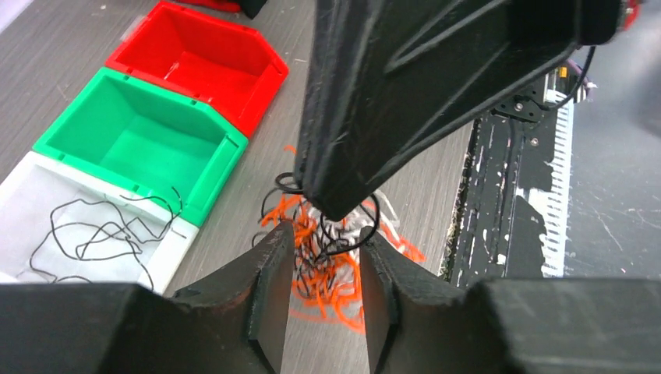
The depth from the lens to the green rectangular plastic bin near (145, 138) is 0.440 metres.
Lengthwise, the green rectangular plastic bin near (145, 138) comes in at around 0.188 metres.
